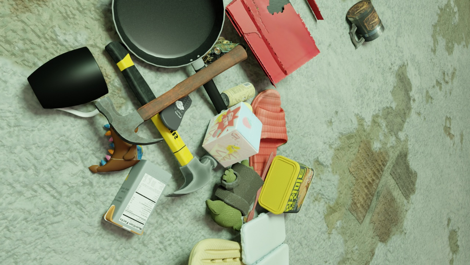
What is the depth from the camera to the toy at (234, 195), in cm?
74.7
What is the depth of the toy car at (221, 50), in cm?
75.4
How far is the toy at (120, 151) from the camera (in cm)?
61.2
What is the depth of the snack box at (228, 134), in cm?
72.0
